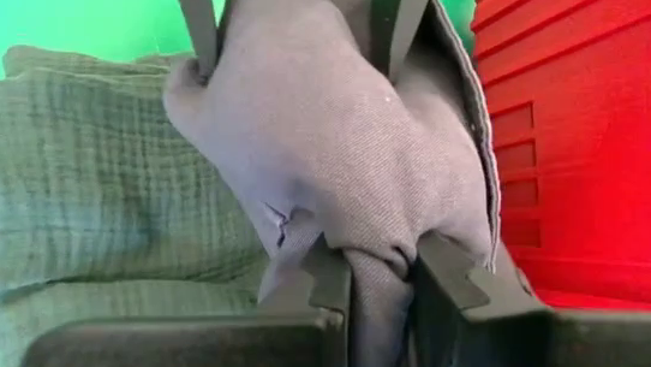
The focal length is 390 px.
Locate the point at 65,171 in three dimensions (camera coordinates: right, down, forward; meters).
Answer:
(-0.126, -0.006, 0.190)

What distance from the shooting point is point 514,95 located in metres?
0.349

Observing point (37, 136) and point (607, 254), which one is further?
point (607, 254)

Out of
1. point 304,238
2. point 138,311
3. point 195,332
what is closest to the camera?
point 195,332

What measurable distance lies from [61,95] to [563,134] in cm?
33.8

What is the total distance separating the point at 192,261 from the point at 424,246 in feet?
0.493

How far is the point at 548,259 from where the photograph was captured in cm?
30.9

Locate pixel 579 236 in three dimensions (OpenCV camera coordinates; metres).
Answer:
(0.192, 0.040, 0.288)

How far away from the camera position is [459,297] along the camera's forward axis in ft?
0.207

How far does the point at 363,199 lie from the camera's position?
0.085 meters

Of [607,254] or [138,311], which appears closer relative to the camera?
[138,311]

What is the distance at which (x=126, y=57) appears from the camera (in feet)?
0.891

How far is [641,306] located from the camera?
0.809ft

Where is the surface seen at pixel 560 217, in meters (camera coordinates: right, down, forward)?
(0.186, 0.027, 0.303)

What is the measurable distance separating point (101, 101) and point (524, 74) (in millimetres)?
330

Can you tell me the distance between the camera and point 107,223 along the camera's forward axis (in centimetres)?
19.3

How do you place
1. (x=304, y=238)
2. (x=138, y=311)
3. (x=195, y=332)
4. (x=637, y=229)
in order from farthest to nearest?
(x=637, y=229) → (x=138, y=311) → (x=304, y=238) → (x=195, y=332)

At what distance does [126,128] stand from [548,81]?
0.316m

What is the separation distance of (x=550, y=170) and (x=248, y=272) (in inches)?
10.00

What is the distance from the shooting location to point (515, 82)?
0.349 metres

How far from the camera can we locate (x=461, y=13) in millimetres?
422

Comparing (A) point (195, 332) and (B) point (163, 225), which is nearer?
(A) point (195, 332)
